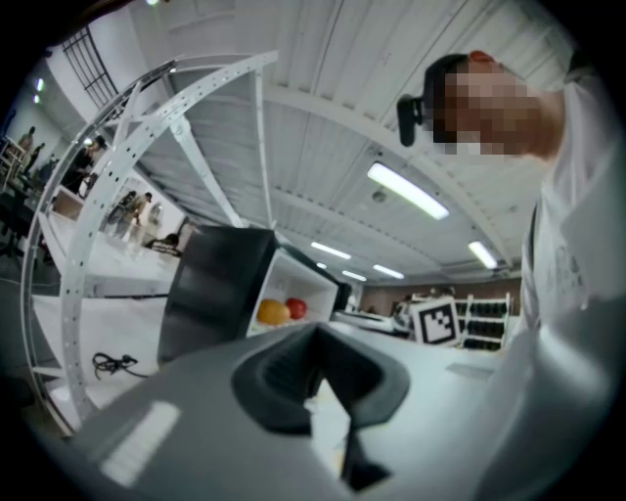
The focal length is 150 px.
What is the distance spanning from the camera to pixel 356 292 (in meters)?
6.169

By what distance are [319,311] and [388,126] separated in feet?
5.877

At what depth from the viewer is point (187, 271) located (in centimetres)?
28.7

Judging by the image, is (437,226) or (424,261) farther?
(424,261)

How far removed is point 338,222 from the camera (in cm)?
316.1

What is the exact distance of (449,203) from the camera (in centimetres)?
169.1

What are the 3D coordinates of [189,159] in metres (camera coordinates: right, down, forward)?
(-0.368, -0.270, 0.314)

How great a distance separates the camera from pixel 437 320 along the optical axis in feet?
0.494

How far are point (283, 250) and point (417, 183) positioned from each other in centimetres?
223.8

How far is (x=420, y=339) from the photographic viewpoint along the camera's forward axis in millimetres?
149

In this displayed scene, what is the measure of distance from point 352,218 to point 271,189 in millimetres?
1808

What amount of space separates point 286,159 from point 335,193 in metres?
1.014

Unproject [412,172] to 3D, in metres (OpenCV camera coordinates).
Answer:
(1.251, -1.000, 1.559)

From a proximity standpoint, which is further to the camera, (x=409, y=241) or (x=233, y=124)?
(x=409, y=241)

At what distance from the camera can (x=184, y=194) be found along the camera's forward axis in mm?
651

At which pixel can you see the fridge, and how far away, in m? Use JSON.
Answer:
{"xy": [210, 285], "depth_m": 0.230}

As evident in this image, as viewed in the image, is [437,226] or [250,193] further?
[437,226]

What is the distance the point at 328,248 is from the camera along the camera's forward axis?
4.528m
